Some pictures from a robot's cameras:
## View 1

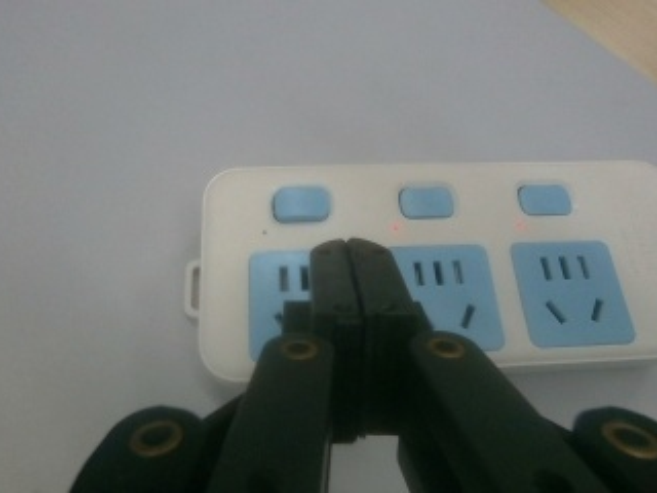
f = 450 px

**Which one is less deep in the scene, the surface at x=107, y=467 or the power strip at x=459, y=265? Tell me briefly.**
That's the surface at x=107, y=467.

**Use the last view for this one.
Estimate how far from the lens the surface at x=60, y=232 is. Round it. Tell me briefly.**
17 cm, roughly.

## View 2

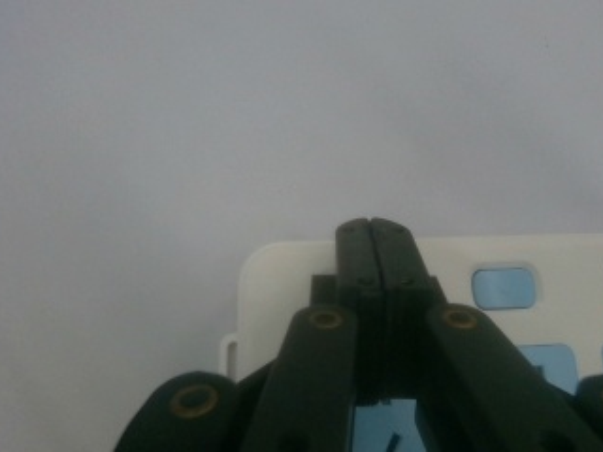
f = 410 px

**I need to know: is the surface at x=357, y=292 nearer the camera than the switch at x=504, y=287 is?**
yes

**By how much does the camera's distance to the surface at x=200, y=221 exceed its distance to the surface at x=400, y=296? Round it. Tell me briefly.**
Close to 7 cm.

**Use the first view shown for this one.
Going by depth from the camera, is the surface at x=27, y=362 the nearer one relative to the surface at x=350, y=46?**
yes

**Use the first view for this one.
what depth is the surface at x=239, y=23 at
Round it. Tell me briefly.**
It's roughly 21 cm from the lens.

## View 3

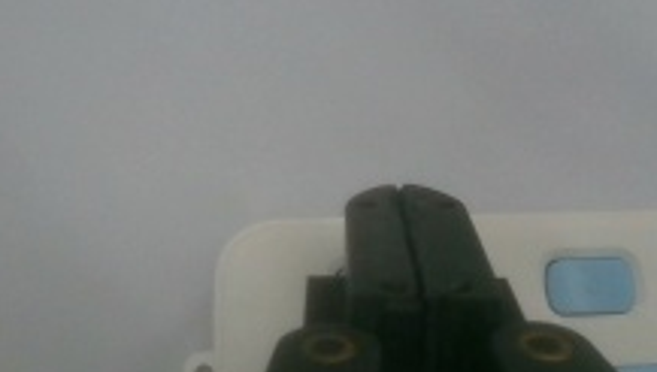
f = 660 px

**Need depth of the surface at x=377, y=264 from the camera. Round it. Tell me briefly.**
Looks like 8 cm.

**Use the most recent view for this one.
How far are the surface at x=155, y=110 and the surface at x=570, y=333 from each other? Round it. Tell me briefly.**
roughly 12 cm

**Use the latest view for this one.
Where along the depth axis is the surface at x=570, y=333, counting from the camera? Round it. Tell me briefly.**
7 cm, roughly.

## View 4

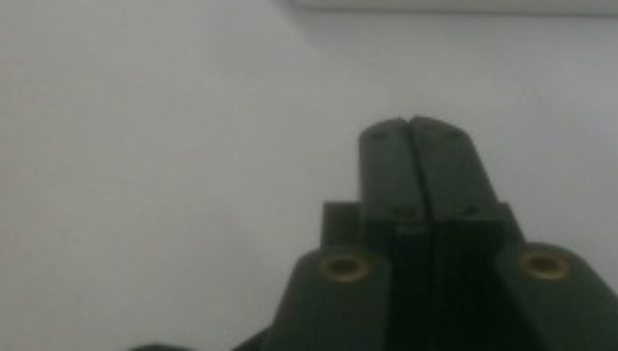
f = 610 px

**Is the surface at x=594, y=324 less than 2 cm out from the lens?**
no

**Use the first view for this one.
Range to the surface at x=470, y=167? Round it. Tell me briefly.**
Roughly 16 cm.

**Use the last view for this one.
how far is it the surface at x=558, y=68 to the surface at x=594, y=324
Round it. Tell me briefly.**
Looks like 16 cm.

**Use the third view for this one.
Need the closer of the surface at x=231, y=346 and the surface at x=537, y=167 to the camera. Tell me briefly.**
That would be the surface at x=231, y=346.

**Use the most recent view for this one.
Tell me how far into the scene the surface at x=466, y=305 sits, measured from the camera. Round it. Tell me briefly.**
Close to 8 cm.

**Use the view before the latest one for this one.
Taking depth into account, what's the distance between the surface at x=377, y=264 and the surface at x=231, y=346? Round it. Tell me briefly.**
About 5 cm.

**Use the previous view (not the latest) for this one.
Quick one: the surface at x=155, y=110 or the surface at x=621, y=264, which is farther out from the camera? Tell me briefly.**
The farther one is the surface at x=155, y=110.

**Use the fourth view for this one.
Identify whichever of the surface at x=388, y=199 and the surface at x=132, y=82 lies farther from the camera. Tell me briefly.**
That would be the surface at x=132, y=82.

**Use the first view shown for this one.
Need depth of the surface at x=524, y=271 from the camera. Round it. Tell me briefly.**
Approximately 15 cm.

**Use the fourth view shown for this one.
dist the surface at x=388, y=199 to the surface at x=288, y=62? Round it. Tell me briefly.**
Looks like 13 cm.

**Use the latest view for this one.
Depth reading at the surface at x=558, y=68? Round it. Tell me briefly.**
I'd say 20 cm.

